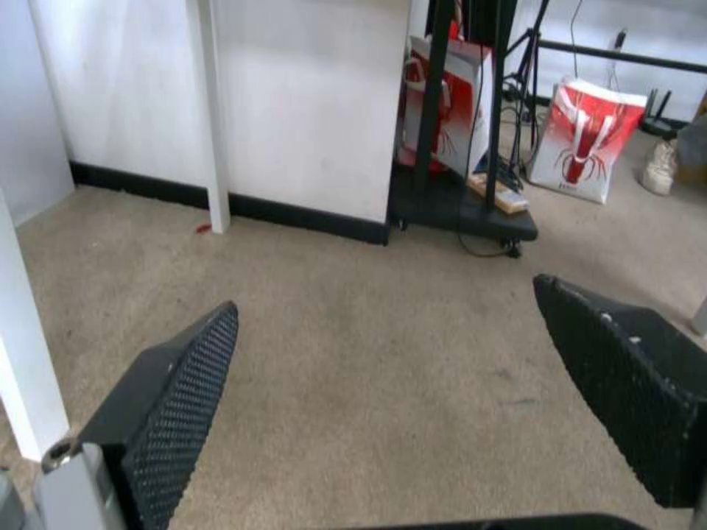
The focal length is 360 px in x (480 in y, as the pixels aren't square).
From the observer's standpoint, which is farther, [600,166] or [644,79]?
[644,79]

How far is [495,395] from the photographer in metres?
0.65

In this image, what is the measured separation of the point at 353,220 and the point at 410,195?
188 millimetres

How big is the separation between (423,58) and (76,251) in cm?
94.7

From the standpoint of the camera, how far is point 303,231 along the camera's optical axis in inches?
38.05

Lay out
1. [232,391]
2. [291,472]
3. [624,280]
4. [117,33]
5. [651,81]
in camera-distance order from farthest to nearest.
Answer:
[651,81]
[624,280]
[117,33]
[232,391]
[291,472]

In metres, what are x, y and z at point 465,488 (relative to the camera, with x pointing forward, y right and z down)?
(0.516, 0.157, 0.233)

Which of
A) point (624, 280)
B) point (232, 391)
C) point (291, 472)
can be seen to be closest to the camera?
point (291, 472)

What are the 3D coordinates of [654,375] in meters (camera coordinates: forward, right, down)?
(0.075, 0.063, 0.016)

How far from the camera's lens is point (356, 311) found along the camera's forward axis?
0.77m

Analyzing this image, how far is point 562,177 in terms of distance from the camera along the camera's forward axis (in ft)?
4.56

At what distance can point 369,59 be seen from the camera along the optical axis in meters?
0.79

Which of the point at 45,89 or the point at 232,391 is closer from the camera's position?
the point at 232,391

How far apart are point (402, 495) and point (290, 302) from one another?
0.38 m

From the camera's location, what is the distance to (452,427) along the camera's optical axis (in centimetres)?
59.0

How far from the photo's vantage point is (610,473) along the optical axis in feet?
1.84

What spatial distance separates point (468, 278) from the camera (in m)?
0.90

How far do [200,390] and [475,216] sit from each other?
97.6 cm

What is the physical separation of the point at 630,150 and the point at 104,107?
254.9 cm

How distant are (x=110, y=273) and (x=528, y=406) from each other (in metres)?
0.87

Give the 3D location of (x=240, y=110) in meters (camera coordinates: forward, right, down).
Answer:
(0.872, -0.285, -0.301)

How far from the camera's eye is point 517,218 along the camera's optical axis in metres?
1.00

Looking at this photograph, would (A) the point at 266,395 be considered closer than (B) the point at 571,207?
Yes
